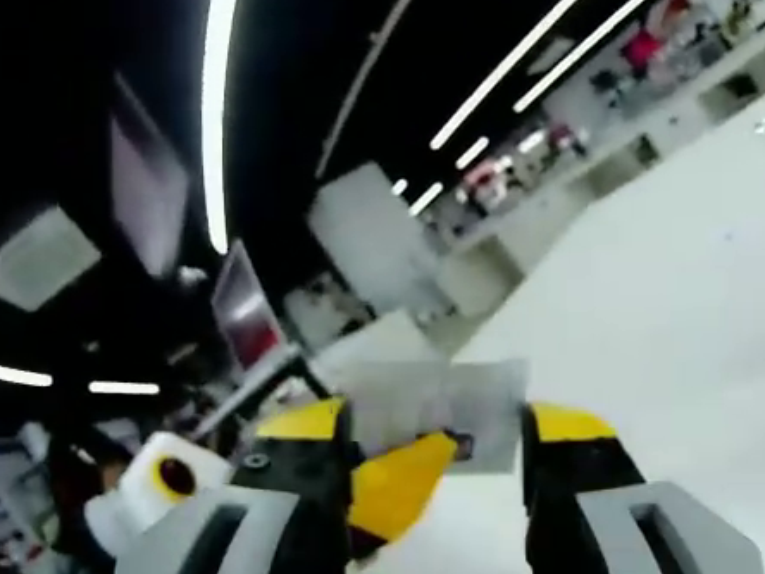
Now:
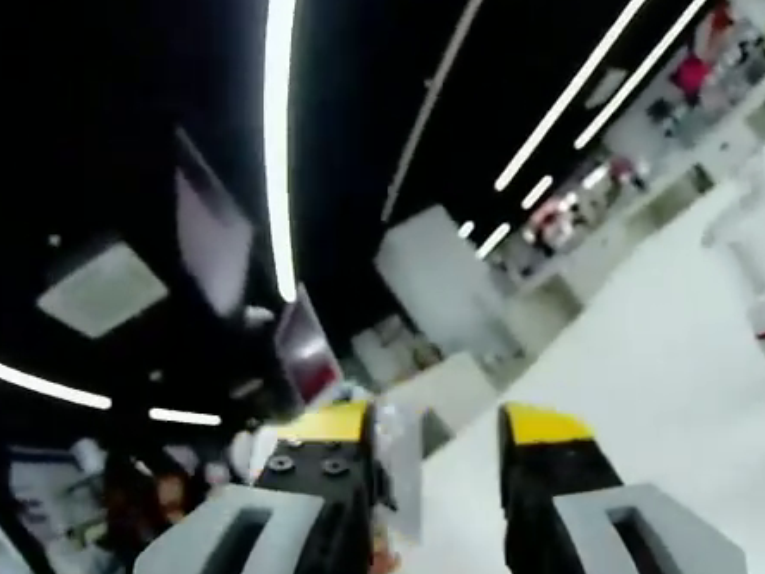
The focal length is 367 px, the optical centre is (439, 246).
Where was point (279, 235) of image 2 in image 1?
[213, 189]
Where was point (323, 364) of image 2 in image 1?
[263, 327]
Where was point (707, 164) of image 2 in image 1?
[654, 136]
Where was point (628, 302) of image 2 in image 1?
[587, 263]
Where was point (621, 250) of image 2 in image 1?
[564, 214]
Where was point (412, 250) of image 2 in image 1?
[345, 208]
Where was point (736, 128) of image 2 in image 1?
[687, 105]
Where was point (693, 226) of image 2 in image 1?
[656, 191]
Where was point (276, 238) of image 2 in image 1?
[209, 191]
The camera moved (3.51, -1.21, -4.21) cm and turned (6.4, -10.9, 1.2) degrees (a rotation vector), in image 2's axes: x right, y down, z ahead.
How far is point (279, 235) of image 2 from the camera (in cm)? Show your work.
Same point in image 1: (213, 189)
Lens distortion: too large to triangulate
Depth by eye ≈ 310.5 cm
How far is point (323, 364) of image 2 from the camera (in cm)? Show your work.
Same point in image 1: (263, 327)
Lens distortion: too large to triangulate
Depth by eye ≈ 76.7 cm
